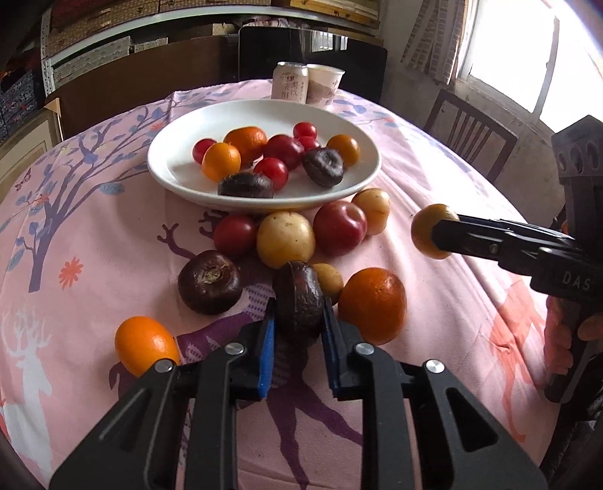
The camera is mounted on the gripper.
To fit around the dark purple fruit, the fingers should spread two centimetres.
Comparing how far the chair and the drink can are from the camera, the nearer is the drink can.
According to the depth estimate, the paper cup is thirty-five centimetres from the camera.
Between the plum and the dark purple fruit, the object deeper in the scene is the plum.
